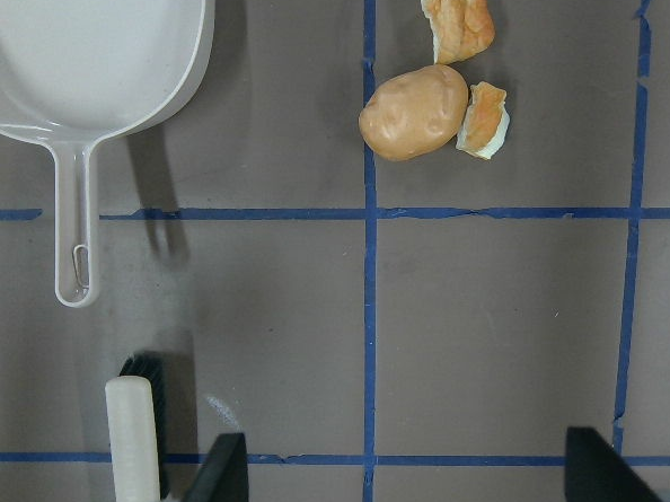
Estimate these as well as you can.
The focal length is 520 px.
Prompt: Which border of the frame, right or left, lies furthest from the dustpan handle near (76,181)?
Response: right

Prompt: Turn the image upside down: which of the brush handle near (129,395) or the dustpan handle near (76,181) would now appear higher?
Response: the brush handle

